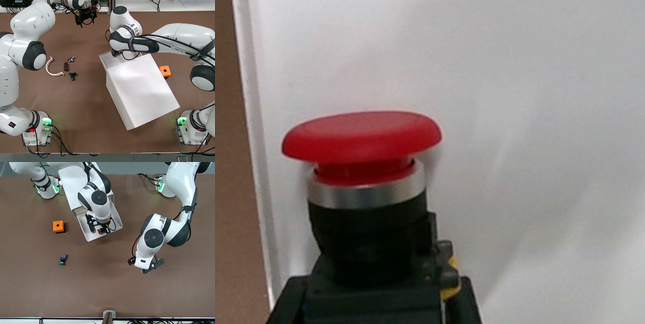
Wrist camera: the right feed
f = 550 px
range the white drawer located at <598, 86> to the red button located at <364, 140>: 115 mm
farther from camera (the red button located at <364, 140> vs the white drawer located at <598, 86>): The white drawer
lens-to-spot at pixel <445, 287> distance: 145 mm
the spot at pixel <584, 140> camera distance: 228 mm
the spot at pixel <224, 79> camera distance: 296 mm
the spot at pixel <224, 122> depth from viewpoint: 302 mm
